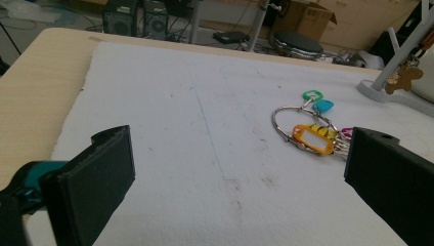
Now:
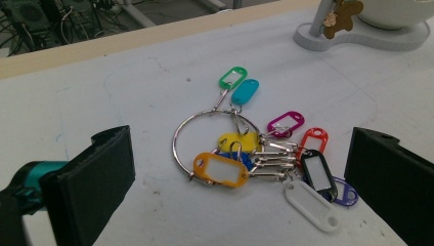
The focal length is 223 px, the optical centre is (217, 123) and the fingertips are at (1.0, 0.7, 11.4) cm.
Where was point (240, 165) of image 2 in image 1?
[327, 140]
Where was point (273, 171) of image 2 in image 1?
[346, 156]
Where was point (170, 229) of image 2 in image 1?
[274, 163]
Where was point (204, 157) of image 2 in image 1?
[301, 128]
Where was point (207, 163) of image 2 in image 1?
[303, 132]
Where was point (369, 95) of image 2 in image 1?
[421, 140]
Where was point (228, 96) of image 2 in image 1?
[310, 105]
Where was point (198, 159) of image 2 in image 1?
[296, 127]
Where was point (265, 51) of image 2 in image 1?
[335, 89]
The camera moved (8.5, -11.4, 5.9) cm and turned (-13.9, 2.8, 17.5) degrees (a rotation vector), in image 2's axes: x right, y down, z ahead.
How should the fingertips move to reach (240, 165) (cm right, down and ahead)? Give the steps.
In image 1: (327, 140)
Lens distortion: small
Without the rotation = (327, 140) rotated by (13.9, -2.8, -17.5) degrees = (309, 54)
Parallax in y = 54 - 165 = -111 px
Pixels from centre = 54 - 123 = -69 px
Depth = (focal length · move down - pixels from centre · move ahead) / parallax = (223 · (-11.4) - (-69) · 5.9) / (-111) = (-2542.2 - (-407.1)) / (-111) = -2135.1 / (-111) = 19.2 cm
Right of the camera = (x - centre x) · depth / focal length = (240 - 217) · 19.2 / 223 = 2.0 cm
Down from the camera = (y - centre y) · depth / focal length = (165 - 123) · 19.2 / 223 = 3.6 cm
From the fingertips = (right, down, depth) - fingertips = (2.0, 3.6, 19.2) - (1.0, 0.7, 11.4) = (1.0, 2.9, 7.8) cm
Between the fingers? no
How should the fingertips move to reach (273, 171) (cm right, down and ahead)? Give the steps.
In image 1: (346, 156)
Lens distortion: small
Without the rotation = (346, 156) rotated by (13.9, -2.8, -17.5) degrees = (329, 64)
Parallax in y = 64 - 171 = -107 px
Pixels from centre = 64 - 123 = -59 px
Depth = (focal length · move down - pixels from centre · move ahead) / parallax = (223 · (-11.4) - (-59) · 5.9) / (-107) = (-2542.2 - (-348.1)) / (-107) = -2194.1 / (-107) = 20.5 cm
Right of the camera = (x - centre x) · depth / focal length = (273 - 217) · 20.5 / 223 = 5.1 cm
Down from the camera = (y - centre y) · depth / focal length = (171 - 123) · 20.5 / 223 = 4.4 cm
From the fingertips = (right, down, depth) - fingertips = (5.1, 4.4, 20.5) - (1.0, 0.7, 11.4) = (4.1, 3.7, 9.1) cm
Between the fingers? no
